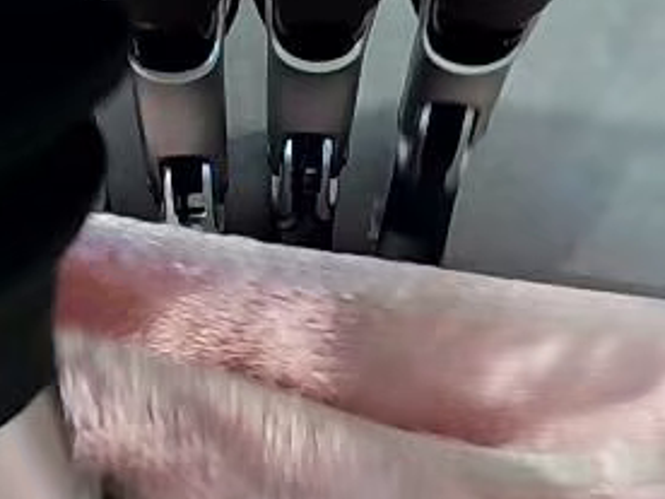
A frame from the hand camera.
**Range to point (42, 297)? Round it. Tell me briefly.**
I'd say 7 cm.

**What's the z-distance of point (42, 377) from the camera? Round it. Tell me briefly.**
Roughly 8 cm from the viewpoint.

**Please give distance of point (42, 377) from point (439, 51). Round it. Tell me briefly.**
Around 7 cm.

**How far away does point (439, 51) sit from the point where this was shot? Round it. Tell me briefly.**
About 12 cm.

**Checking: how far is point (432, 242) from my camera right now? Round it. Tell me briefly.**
It's 14 cm away.

